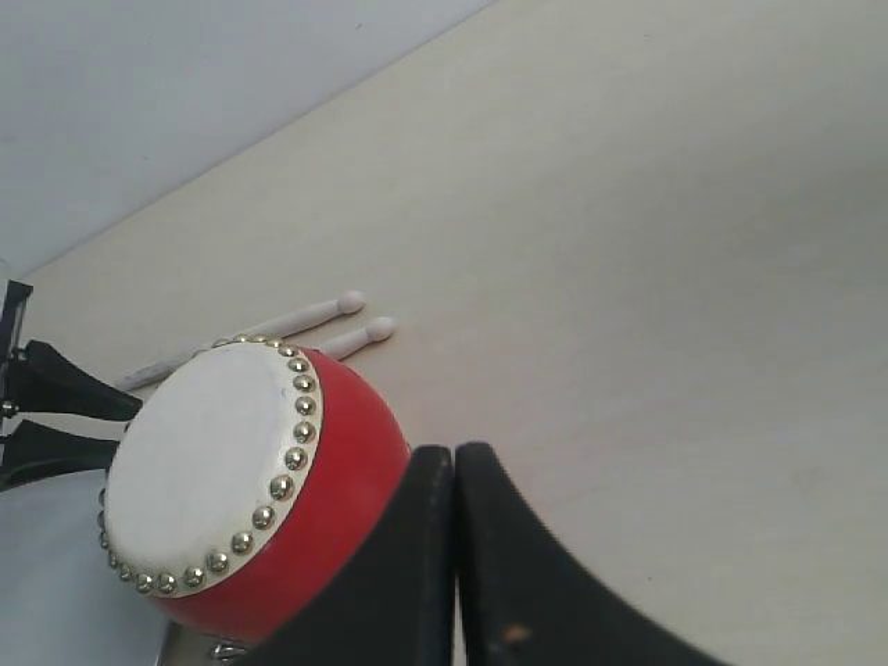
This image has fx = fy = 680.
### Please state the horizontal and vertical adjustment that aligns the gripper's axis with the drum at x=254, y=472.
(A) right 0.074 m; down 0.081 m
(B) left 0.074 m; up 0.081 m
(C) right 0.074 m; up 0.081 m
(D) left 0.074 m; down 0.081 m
D

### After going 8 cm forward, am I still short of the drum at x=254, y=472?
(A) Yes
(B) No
A

